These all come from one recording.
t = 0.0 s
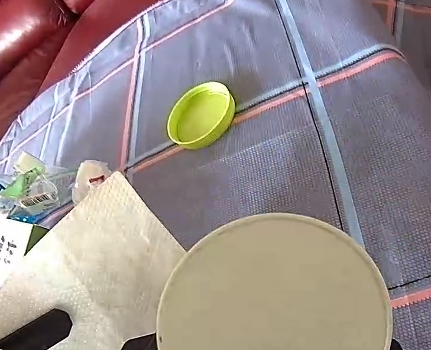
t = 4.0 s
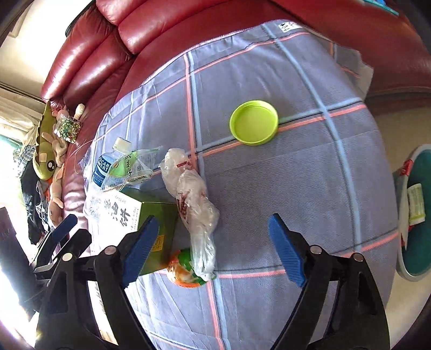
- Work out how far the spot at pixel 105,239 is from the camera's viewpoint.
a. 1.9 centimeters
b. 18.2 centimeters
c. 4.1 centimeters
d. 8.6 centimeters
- b
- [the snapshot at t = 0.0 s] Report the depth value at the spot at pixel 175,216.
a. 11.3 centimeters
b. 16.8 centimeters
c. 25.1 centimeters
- c
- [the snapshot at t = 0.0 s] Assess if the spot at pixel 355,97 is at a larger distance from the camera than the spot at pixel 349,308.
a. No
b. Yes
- b
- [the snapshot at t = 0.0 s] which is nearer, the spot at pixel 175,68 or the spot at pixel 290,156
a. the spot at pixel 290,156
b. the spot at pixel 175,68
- a
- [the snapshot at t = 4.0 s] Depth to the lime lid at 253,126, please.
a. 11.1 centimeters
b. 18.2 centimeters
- b
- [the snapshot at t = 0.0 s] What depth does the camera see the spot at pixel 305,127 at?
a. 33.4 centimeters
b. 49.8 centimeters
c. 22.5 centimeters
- c
